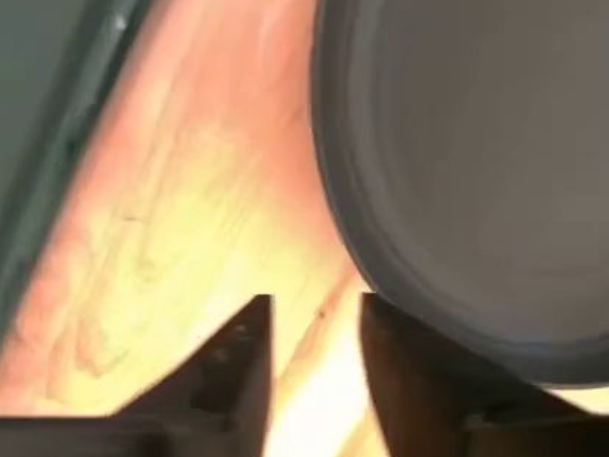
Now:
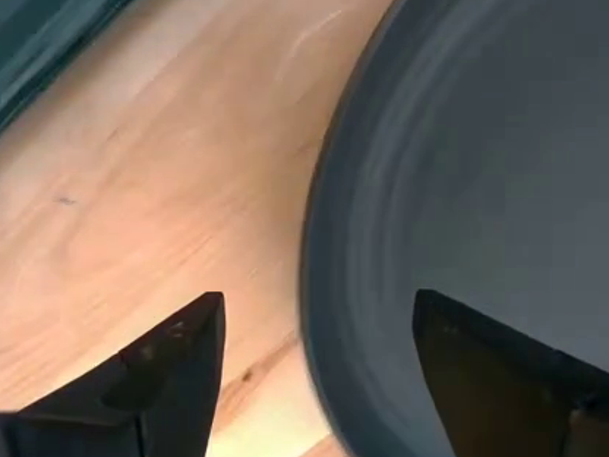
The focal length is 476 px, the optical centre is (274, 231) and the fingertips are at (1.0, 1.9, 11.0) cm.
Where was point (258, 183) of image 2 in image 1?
[273, 151]
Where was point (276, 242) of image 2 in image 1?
[305, 192]
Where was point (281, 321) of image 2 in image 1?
[332, 259]
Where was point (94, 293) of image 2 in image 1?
[177, 285]
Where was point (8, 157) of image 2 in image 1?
[77, 200]
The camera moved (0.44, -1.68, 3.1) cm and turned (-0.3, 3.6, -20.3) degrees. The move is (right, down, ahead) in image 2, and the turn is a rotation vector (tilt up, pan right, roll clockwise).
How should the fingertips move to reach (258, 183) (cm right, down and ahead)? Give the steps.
Same point in image 1: (273, 151)
Lens distortion: small
Without the rotation = (273, 151) rotated by (0.3, -3.6, 20.3) degrees = (272, 148)
Parallax in y = 148 - 183 = -35 px
Pixels from centre = 148 - 231 = -83 px
Depth = (focal length * move down - pixels from centre * move ahead) / parallax = (476 * (-1.68) - (-83) * 3.1) / (-35) = (-799.68 - (-257.3)) / (-35) = -542.38 / (-35) = 15.5 cm
Right of the camera = (x - centre x) * depth / focal length = (258 - 274) * 15.5 / 476 = -0.5 cm
Down from the camera = (y - centre y) * depth / focal length = (183 - 231) * 15.5 / 476 = -1.6 cm
From the fingertips = (right, down, depth) - fingertips = (-0.5, -1.6, 15.5) - (1.0, 1.9, 11.0) = (-1.5, -3.5, 4.5) cm
If I closed now, would that point be between the fingertips? no
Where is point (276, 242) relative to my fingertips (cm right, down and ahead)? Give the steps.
Same point in image 1: (305, 192)
Lens distortion: small
Without the rotation = (305, 192) rotated by (0.3, -3.6, 20.3) degrees = (288, 198)
Parallax in y = 198 - 242 = -44 px
Pixels from centre = 198 - 231 = -33 px
Depth = (focal length * move down - pixels from centre * move ahead) / parallax = (476 * (-1.68) - (-33) * 3.1) / (-44) = (-799.68 - (-102.3)) / (-44) = -697.38 / (-44) = 15.8 cm
Right of the camera = (x - centre x) * depth / focal length = (276 - 274) * 15.8 / 476 = 0.1 cm
Down from the camera = (y - centre y) * depth / focal length = (242 - 231) * 15.8 / 476 = 0.4 cm
From the fingertips = (right, down, depth) - fingertips = (0.1, 0.4, 15.8) - (1.0, 1.9, 11.0) = (-0.9, -1.5, 4.8) cm
If I closed now, would that point be between the fingertips? no
